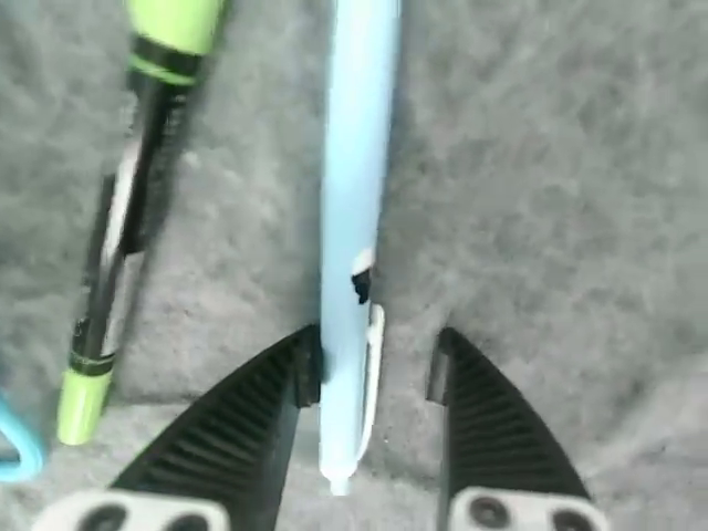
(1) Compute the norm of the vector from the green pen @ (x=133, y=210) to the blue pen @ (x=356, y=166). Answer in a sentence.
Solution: The Euclidean distance from the green pen @ (x=133, y=210) to the blue pen @ (x=356, y=166) measures 1.8 in.
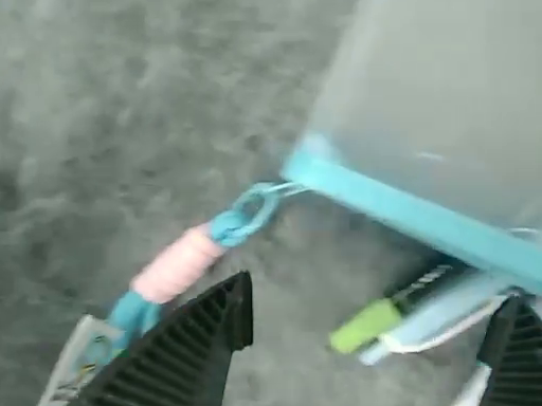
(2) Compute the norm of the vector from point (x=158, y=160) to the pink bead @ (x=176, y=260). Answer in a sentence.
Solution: The Euclidean distance from point (x=158, y=160) to the pink bead @ (x=176, y=260) measures 1.5 in.
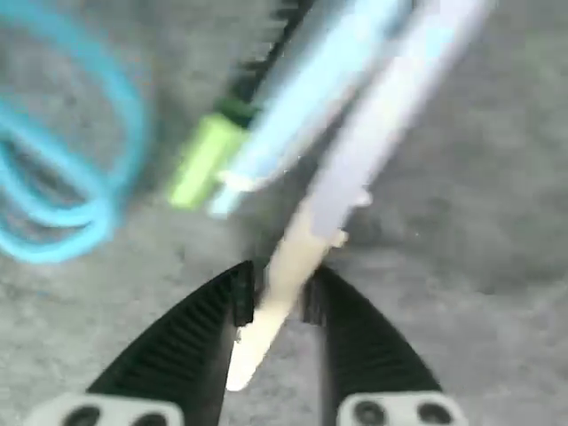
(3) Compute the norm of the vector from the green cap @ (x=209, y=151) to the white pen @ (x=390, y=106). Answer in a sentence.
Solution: The Euclidean distance from the green cap @ (x=209, y=151) to the white pen @ (x=390, y=106) measures 1.8 in.
